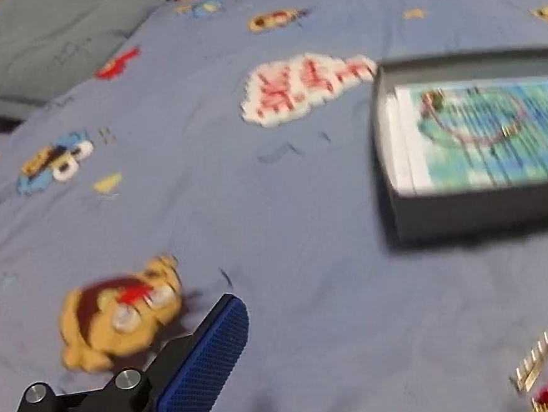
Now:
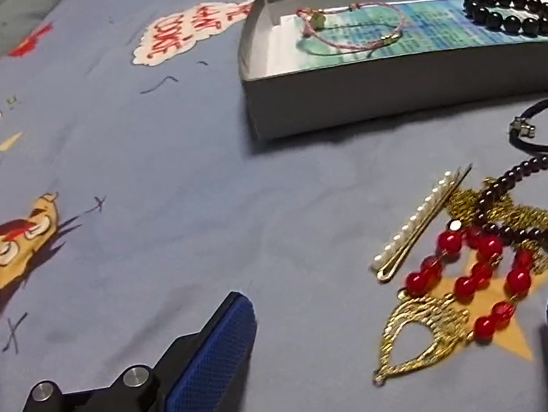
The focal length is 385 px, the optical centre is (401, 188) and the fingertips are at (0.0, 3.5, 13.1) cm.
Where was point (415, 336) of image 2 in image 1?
out of view
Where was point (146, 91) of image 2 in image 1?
[265, 159]
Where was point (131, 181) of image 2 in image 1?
[266, 264]
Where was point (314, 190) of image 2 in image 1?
[458, 300]
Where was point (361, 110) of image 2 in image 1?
[495, 221]
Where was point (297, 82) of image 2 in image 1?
[448, 199]
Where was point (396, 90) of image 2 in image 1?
[526, 205]
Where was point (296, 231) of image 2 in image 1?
[445, 339]
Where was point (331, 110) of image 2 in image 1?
[470, 221]
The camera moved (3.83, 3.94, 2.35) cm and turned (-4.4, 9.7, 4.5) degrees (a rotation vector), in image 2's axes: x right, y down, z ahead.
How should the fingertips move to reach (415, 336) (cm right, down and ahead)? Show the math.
In image 1: out of view, so can't triangulate
Depth by eye ≈ 11.7 cm
Right of the camera ≈ 0.4 cm
Down from the camera ≈ 4.7 cm
From the fingertips = (right, down, depth) - fingertips = (0.4, 4.7, 11.7) - (0.0, 3.5, 13.1) = (0.4, 1.2, -1.4) cm
If I closed now, would that point be between the fingertips? yes
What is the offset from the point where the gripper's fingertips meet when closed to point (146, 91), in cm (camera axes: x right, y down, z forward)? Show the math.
In image 1: (265, 159)
Lens distortion: too large to triangulate
Depth by eye ≈ 23.8 cm
Right of the camera ≈ -19.3 cm
Down from the camera ≈ -7.3 cm
From the fingertips = (right, down, depth) - fingertips = (-19.3, -7.3, 23.8) - (0.0, 3.5, 13.1) = (-19.3, -10.8, 10.7) cm
If I closed now, would that point be between the fingertips? no
